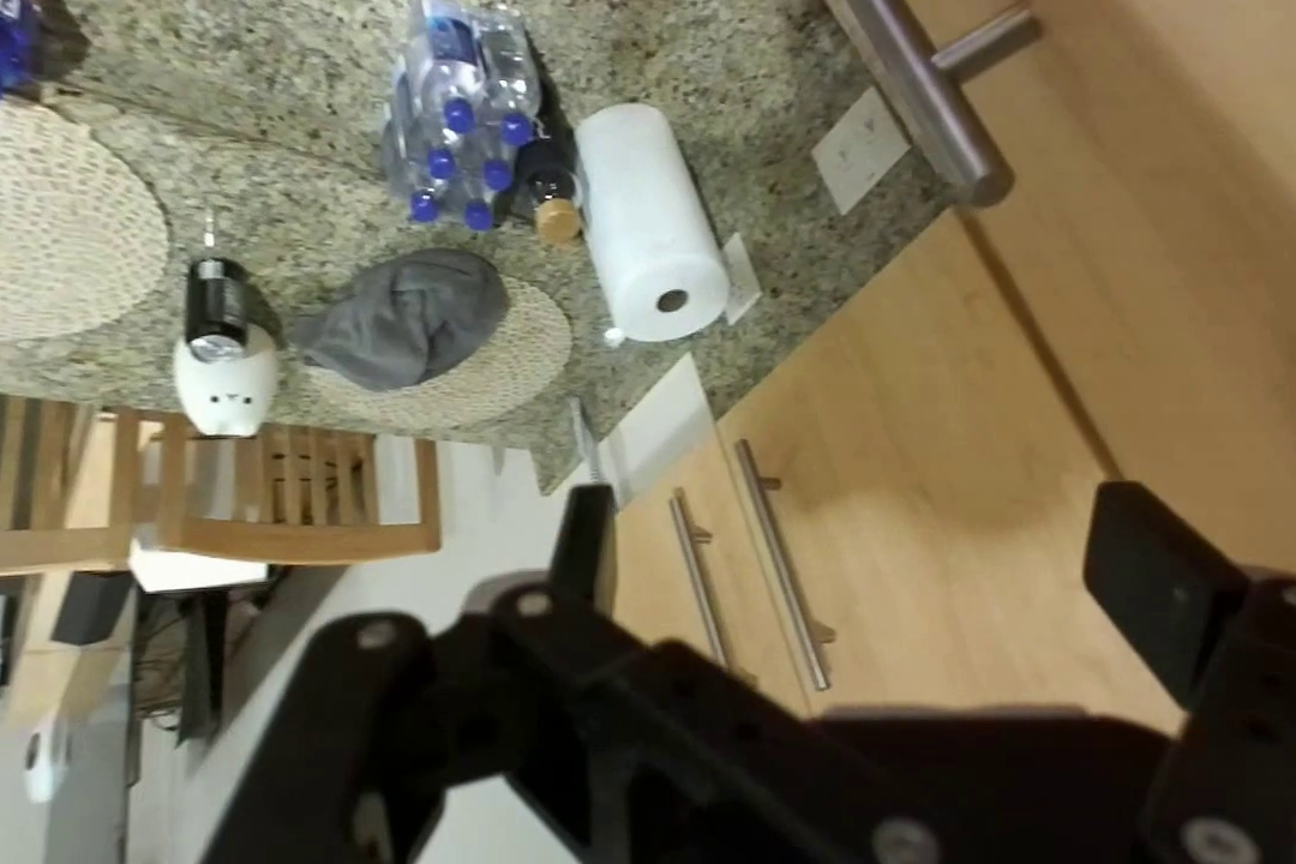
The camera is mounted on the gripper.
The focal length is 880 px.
the paper towel roll at (654,250) real-world length: 12.5 in.
the handle at (744,448) or the paper towel roll at (654,250) farther away: The paper towel roll.
width of the paper towel roll at (654,250) in scene: 5.9 in.
